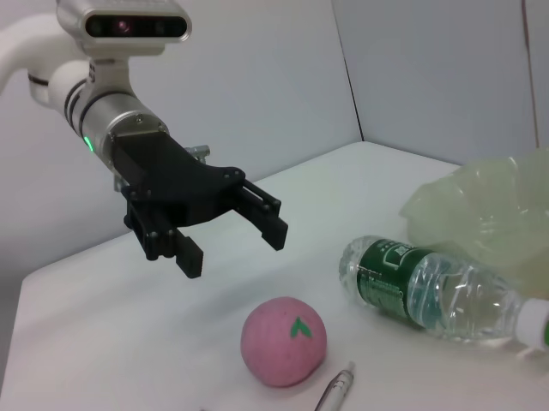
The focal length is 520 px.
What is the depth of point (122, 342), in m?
0.535
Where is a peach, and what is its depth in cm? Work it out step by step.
Pixel: (283, 341)
Endpoints: (251, 372), (314, 310)
Span in the image = sqrt((314 - 251)^2 + (372 - 310)^2) = 88 px
Physical span: about 6.8 cm
Distance from the camera = focal length * physical span / span in the image = 520 * 6.8 / 88 = 40.2 cm
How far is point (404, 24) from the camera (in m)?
0.708
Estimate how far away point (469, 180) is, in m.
0.549
